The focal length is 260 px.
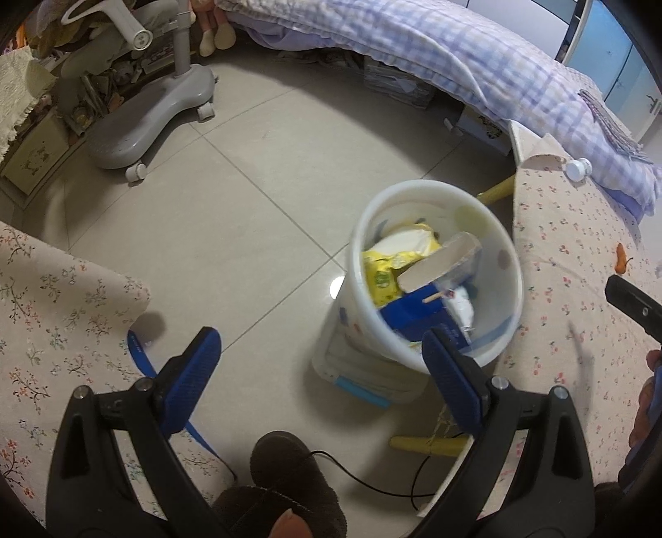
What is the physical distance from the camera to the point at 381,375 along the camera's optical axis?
1.078 feet

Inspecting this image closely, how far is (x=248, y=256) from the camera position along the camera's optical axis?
0.528 metres

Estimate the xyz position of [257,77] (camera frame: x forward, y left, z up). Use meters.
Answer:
(0.838, 0.266, 0.763)

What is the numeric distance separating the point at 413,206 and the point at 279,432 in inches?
16.60

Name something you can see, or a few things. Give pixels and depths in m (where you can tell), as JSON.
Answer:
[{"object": "thin black cable", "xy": [387, 493]}, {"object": "pale tiled floor", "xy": [232, 199], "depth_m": 0.584}, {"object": "dark fuzzy slipper", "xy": [290, 472]}, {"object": "checked lilac quilt", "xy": [455, 62], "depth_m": 0.379}]

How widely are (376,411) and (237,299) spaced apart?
0.352 m

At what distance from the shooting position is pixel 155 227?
54.8cm

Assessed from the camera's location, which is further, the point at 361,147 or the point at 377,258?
the point at 361,147

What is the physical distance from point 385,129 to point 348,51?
50.6 cm

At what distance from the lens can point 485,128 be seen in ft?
2.276

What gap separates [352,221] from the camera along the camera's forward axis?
0.569 metres

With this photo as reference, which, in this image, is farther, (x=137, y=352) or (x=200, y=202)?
(x=200, y=202)

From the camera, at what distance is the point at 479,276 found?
0.858ft

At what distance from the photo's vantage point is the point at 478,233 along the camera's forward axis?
0.246 metres

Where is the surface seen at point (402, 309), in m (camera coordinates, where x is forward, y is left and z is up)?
(0.198, -0.067, -0.040)

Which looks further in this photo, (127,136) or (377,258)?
(127,136)

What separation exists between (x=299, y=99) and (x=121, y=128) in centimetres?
64.3

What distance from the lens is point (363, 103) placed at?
764 mm
